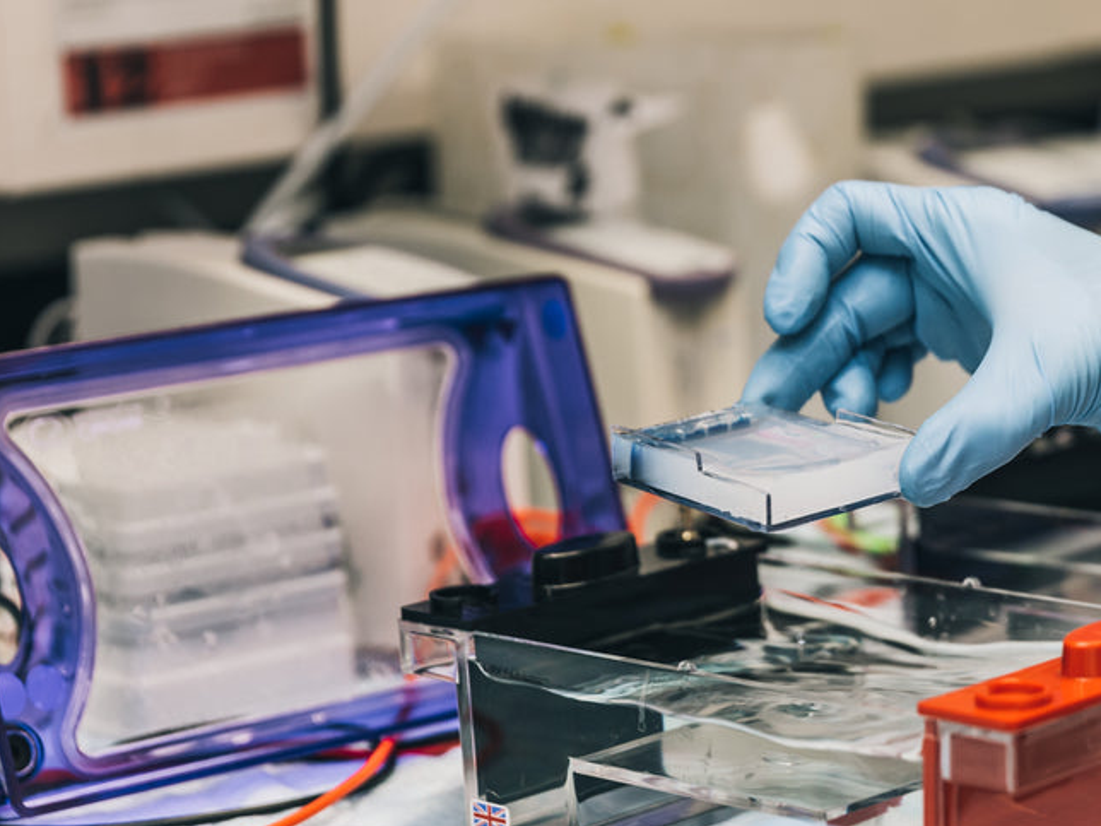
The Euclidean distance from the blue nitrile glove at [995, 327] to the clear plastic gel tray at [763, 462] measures 96 millimeters.
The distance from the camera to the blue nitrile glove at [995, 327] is 849 millimeters.
